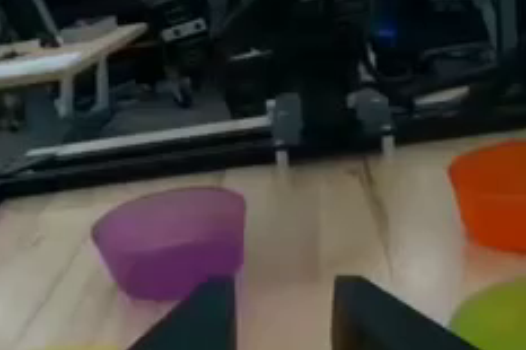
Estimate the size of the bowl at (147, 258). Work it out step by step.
Actual span: about 11.4 cm
Edges: (95, 243), (242, 243)
Span in pixels = 242 - 95 = 147 px
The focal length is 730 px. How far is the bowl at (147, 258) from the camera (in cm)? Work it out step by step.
Distance = focal length * actual span / span in pixels = 730 * 11.4 / 147 = 56.6 cm
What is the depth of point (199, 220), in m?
0.584
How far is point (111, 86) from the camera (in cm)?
372.3
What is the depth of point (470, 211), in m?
0.524
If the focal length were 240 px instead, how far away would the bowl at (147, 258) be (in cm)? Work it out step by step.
Distance = focal length * actual span / span in pixels = 240 * 11.4 / 147 = 18.6 cm
